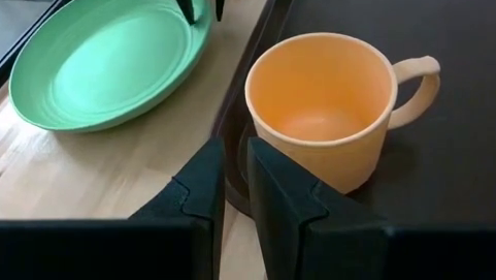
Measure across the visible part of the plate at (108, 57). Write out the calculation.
True span ≈ 24.1 cm
Edge pixels: (12, 104), (208, 5)
Apparent span = √((208 - 12)² + (104 - 5)²) = 220 px
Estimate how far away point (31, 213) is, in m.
0.313
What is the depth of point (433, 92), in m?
0.211
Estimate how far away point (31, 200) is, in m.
0.321
